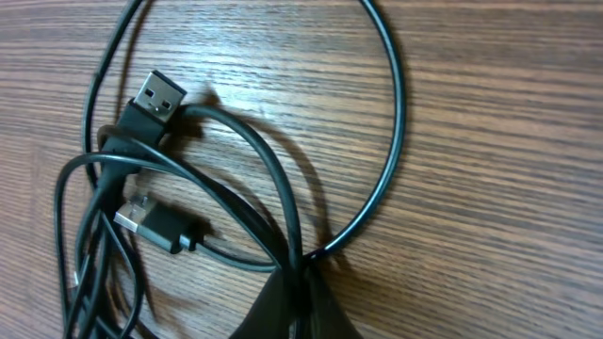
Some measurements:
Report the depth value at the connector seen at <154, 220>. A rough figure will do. around 4 inches
